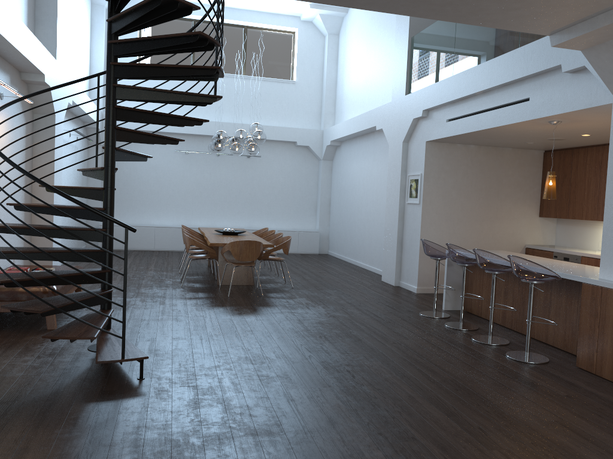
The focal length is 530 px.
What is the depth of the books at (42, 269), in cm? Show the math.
Edge pixels: (32, 269), (54, 268)
Real span ~ 27.3 cm
Apparent span = sqrt((54 - 32)**2 + (269 - 268)**2) = 22 px
Distance = focal length * real span / apparent span = 530 * 27.3 / 22 = 657.7 cm
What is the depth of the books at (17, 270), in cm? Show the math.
Edge pixels: (5, 269), (30, 269)
Real span ~ 29.7 cm
Apparent span = 30 - 5 = 25 px
Distance = focal length * real span / apparent span = 530 * 29.7 / 25 = 629.6 cm
